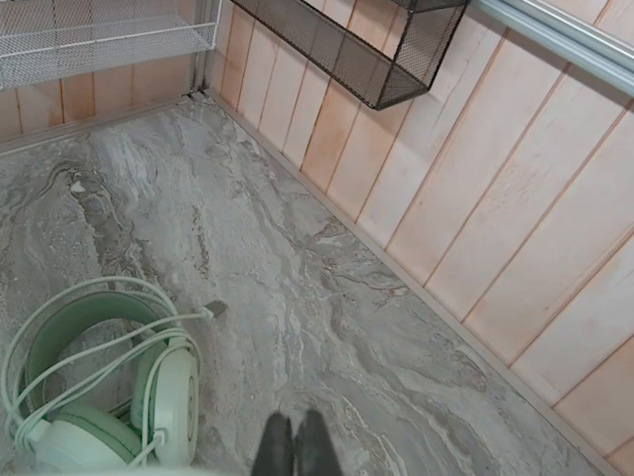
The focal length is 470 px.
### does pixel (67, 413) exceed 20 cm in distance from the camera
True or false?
true

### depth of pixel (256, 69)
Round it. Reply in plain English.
Looks like 82 cm.

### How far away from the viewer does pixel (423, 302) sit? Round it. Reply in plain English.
Somewhere near 69 cm.

